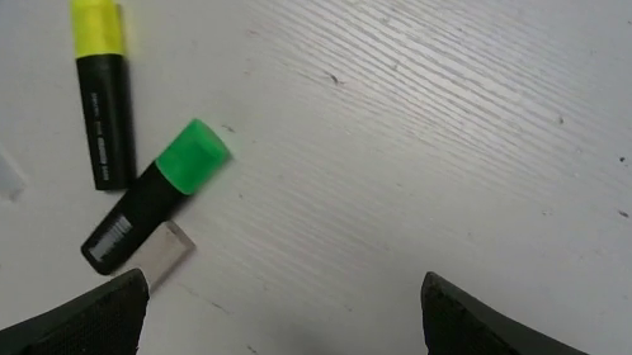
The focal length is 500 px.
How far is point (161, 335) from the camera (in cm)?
29.0
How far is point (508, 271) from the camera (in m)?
0.24
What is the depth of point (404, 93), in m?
0.24
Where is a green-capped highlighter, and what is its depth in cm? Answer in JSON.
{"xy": [197, 154], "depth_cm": 25.8}
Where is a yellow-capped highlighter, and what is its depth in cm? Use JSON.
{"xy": [95, 12], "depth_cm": 26.3}
